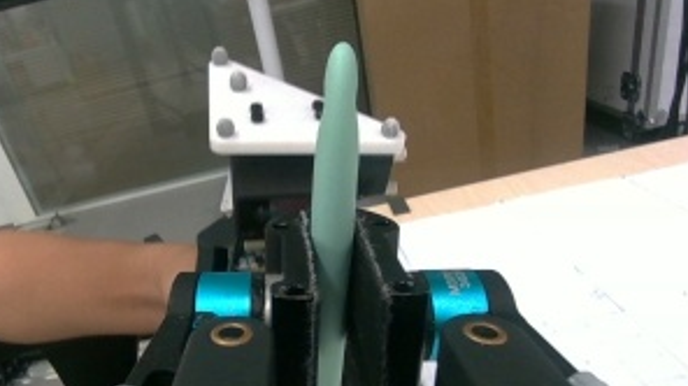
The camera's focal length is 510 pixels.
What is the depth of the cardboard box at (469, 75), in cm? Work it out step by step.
Physical size ≈ 76.4 cm
Edges: (368, 75), (584, 75)
Size in pixels = 584 - 368 = 216 px
Depth = focal length · physical size / size in pixels = 510 · 76.4 / 216 = 180.4 cm
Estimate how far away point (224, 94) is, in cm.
19.3
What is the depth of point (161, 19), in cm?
237.5
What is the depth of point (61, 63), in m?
2.412
